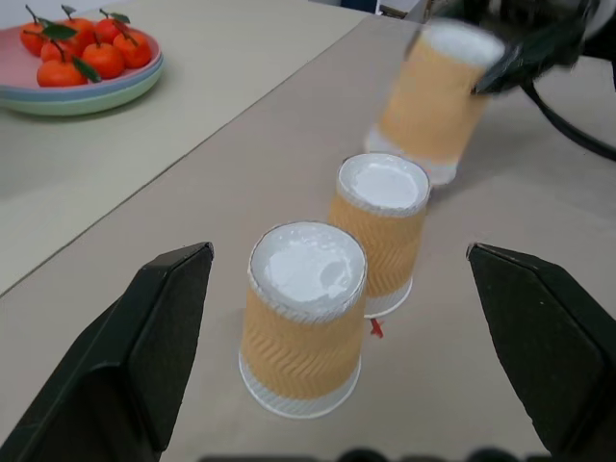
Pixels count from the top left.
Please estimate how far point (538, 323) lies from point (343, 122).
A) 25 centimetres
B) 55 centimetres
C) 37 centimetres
C
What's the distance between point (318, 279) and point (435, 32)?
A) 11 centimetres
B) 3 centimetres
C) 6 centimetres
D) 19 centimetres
D
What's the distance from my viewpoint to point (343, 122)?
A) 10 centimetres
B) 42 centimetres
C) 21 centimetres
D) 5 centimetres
B
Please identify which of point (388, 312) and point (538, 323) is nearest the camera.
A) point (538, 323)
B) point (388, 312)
A
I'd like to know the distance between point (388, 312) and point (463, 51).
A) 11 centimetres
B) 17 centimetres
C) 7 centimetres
B
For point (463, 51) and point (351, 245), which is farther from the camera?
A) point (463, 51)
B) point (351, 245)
A
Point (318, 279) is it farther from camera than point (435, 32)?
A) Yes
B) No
B
